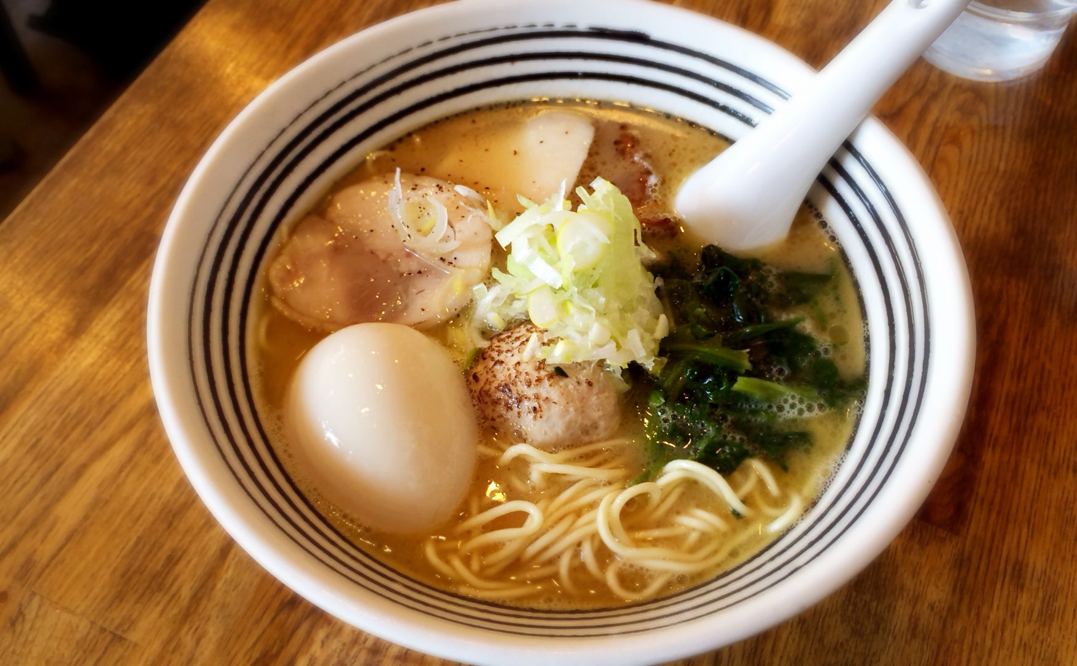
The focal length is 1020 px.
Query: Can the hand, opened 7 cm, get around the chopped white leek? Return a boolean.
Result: True
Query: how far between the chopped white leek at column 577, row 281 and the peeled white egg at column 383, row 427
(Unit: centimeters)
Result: 6.1
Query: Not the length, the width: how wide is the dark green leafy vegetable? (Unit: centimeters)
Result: 5.5
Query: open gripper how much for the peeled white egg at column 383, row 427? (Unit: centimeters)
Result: 4.4
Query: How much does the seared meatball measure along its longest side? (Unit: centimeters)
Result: 3.9
